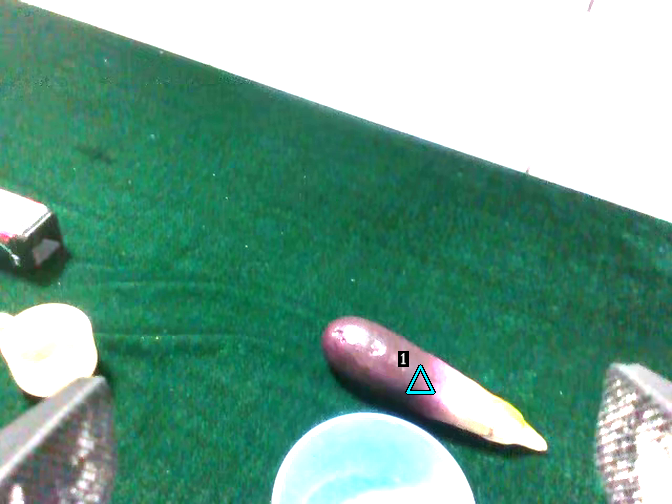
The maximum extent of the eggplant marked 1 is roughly 175 mm.
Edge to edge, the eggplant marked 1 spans 41 mm.
